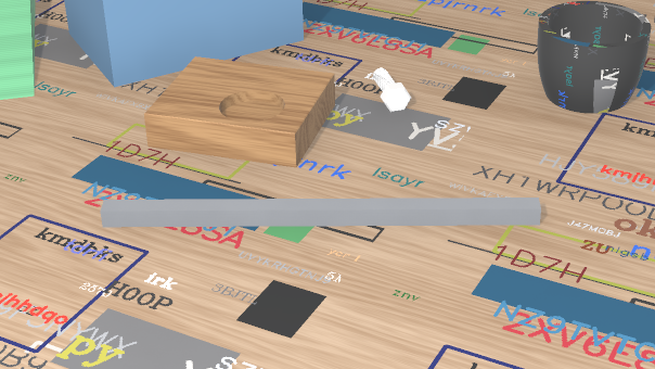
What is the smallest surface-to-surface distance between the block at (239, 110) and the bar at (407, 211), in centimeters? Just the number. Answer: 4.8
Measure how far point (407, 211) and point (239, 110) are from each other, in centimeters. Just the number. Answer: 14.0
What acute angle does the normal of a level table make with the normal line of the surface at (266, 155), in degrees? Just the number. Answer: 90
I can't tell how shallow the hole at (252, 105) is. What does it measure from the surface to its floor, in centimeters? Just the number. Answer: 0.7
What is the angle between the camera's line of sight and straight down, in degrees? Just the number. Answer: 58
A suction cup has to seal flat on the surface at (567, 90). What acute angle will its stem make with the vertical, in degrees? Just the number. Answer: 78
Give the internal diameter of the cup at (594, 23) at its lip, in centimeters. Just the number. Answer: 5.7
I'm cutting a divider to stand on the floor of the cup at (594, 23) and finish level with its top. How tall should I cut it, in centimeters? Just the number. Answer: 4.5
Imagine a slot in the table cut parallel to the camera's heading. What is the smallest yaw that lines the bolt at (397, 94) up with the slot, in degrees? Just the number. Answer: 15
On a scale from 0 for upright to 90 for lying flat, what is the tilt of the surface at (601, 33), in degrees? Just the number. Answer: 4
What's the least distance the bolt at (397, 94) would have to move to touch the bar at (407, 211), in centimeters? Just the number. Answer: 11.1
